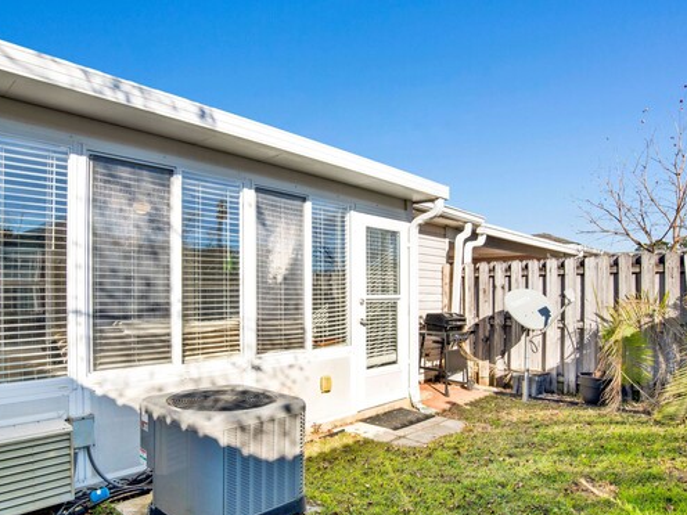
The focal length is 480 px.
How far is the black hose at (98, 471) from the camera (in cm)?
326.6
